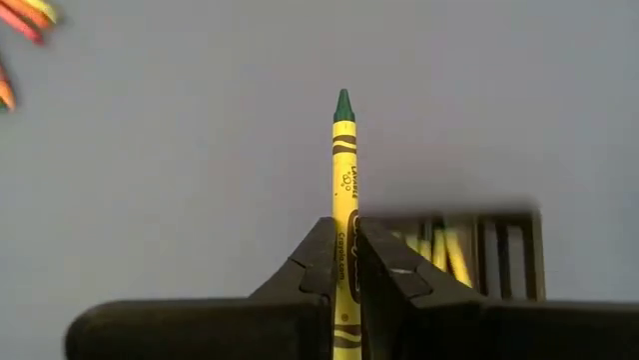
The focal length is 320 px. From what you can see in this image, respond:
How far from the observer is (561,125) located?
0.221 m

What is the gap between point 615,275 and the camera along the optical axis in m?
0.222

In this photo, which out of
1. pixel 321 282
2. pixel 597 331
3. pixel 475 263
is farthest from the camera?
pixel 475 263

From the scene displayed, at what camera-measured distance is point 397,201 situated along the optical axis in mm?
234

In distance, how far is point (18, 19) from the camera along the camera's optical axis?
24.4cm

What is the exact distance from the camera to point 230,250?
9.74 inches

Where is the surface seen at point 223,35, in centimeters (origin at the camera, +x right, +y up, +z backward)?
(-7.1, 10.5, -24.0)

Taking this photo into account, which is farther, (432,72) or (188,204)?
(188,204)

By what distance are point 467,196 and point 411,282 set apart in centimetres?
18.7

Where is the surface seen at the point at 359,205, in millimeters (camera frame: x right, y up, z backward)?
(29, -20, -237)

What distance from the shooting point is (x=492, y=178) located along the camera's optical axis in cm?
22.7

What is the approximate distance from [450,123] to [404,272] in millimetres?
186

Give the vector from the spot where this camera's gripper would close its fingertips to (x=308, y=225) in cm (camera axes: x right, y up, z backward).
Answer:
(-1.9, -1.6, -13.2)

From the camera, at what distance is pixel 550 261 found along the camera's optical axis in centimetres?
22.6

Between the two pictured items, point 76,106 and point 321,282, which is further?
point 76,106

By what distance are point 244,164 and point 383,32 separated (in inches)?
5.44

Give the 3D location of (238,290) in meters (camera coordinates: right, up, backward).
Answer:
(-0.062, -0.085, -0.248)

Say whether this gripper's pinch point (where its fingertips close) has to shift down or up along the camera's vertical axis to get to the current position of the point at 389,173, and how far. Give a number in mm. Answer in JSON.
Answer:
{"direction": "up", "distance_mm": 22}

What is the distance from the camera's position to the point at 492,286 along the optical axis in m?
0.207

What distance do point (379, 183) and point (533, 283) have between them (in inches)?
4.27

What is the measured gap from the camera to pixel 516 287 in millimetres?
194

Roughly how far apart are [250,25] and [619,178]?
0.279m

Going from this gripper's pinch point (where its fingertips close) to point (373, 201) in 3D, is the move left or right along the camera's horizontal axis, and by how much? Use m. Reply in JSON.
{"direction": "right", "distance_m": 0.029}

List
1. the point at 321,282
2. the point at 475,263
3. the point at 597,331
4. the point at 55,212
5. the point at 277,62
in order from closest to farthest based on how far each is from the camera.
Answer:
1. the point at 597,331
2. the point at 321,282
3. the point at 475,263
4. the point at 277,62
5. the point at 55,212

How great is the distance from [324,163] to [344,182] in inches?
5.35

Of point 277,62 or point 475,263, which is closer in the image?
point 475,263

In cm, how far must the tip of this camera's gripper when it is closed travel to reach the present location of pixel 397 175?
13.4
